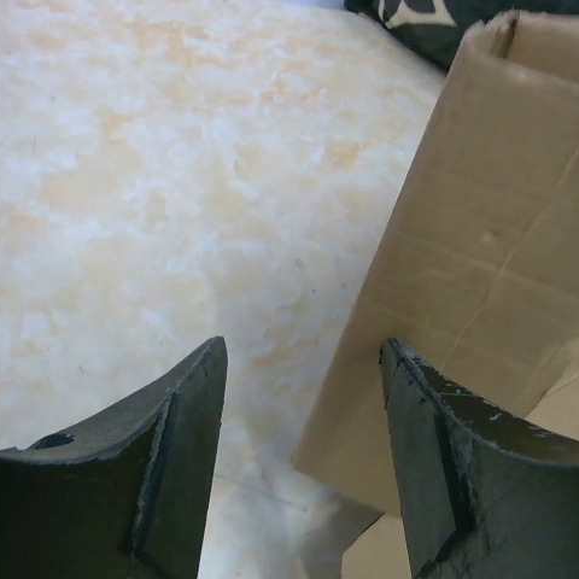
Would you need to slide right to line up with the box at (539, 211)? Yes
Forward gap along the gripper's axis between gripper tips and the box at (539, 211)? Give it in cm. 1.1 centimeters
